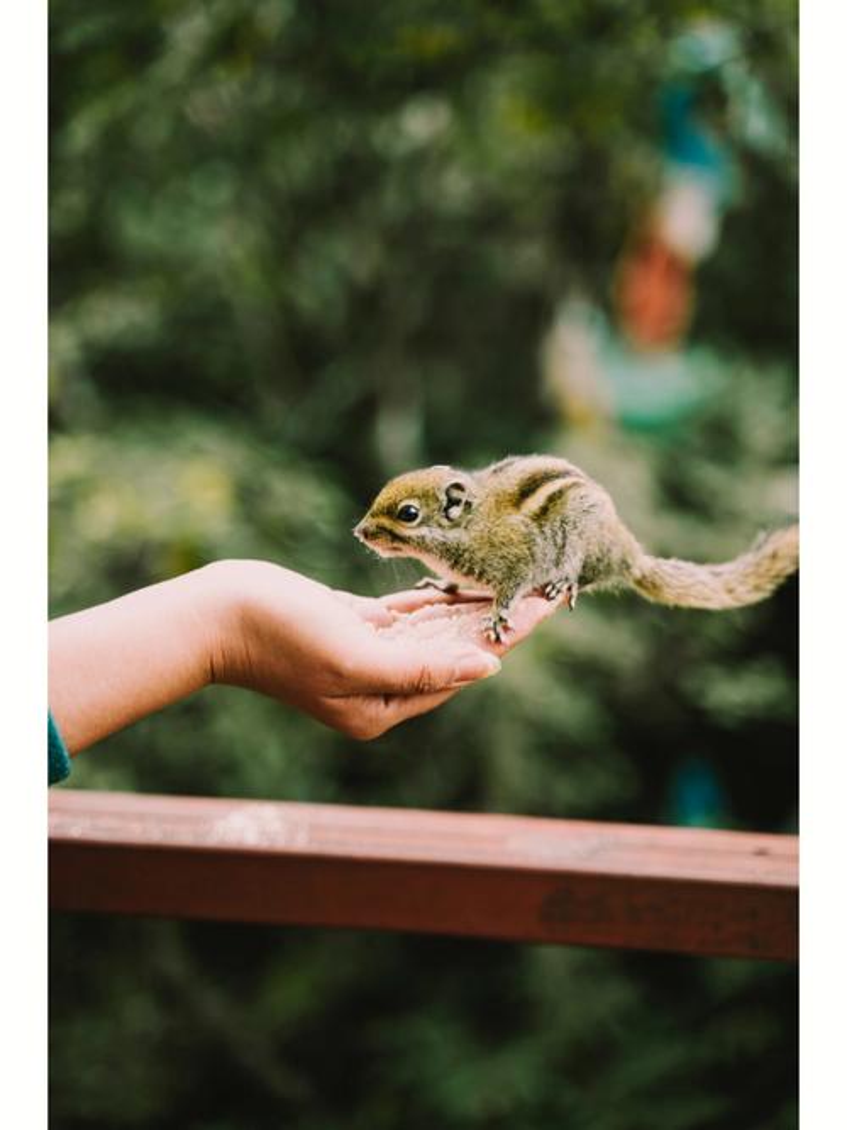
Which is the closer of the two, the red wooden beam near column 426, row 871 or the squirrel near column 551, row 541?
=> The squirrel.
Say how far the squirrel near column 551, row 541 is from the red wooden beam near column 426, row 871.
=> 23.5 centimeters.
